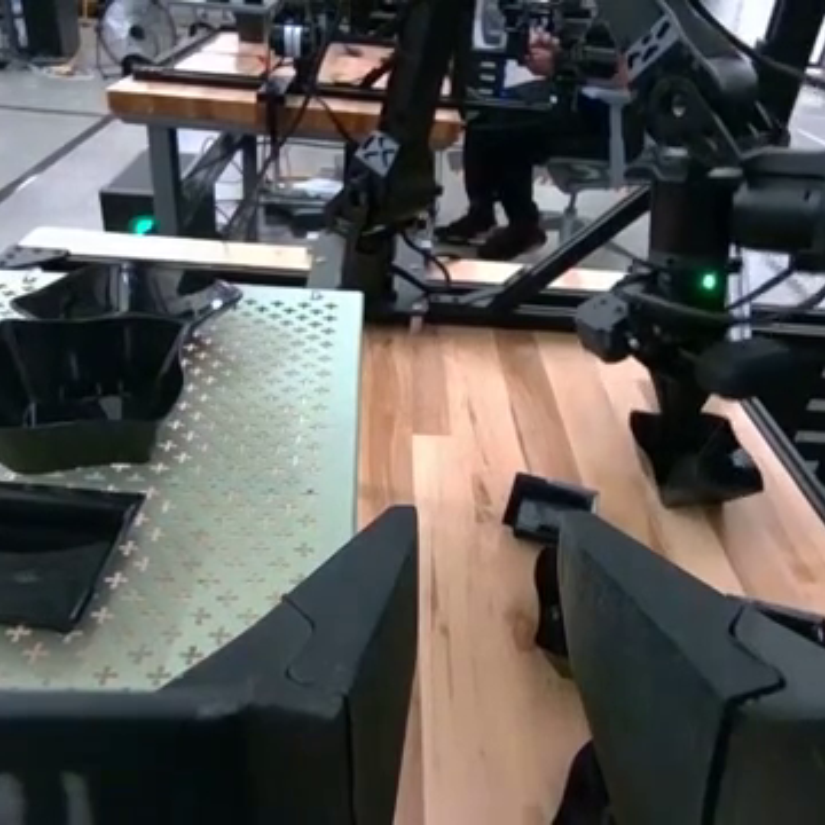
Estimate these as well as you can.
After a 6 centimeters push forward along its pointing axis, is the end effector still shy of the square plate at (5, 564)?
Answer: yes
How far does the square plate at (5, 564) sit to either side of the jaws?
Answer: Should be 15.7 centimeters left.
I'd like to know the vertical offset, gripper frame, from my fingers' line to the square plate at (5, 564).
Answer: 7.7 centimeters down.
